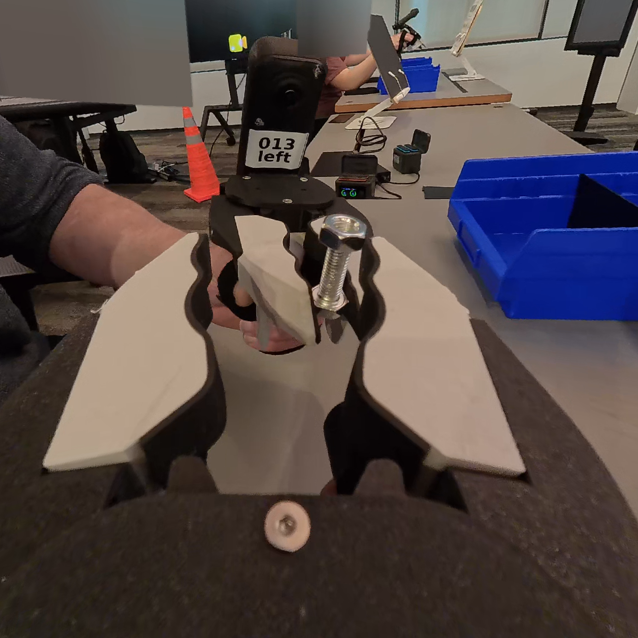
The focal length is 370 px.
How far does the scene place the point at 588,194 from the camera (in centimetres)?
45.9

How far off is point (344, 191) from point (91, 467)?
2.448 ft

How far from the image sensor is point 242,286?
6.95 inches

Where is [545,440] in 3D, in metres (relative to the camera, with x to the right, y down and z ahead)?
(0.038, 0.020, 0.071)

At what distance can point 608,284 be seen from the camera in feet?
1.14

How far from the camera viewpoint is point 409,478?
7.3 centimetres

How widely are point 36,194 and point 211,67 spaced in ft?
16.08

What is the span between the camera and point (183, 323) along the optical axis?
8.4 cm

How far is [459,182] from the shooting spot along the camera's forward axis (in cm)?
48.8

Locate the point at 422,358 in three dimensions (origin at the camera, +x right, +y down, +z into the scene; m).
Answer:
(0.021, 0.008, 0.083)

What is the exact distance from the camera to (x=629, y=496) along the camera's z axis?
0.26m

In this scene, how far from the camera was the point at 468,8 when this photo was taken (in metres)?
3.87

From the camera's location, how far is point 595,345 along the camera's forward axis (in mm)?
355

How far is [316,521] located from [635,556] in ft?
0.14

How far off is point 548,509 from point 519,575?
1.5cm

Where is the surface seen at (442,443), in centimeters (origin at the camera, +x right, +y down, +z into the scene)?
(2.0, 2.0, 6.9)
